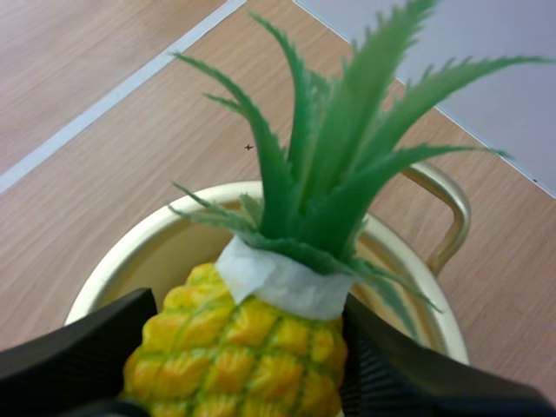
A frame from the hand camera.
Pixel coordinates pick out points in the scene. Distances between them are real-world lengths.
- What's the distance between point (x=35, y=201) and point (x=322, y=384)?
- I'd say 23.8 centimetres.
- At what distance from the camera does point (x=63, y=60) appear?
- It's 26.5 centimetres away.
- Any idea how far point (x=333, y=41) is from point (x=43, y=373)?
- About 27.0 centimetres apart.
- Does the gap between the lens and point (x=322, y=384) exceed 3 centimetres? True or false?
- True
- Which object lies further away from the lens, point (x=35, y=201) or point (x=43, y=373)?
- The more distant is point (x=35, y=201).
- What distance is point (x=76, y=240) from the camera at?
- It's roughly 21.9 centimetres from the lens.
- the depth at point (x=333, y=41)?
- Estimated at 26.1 centimetres.
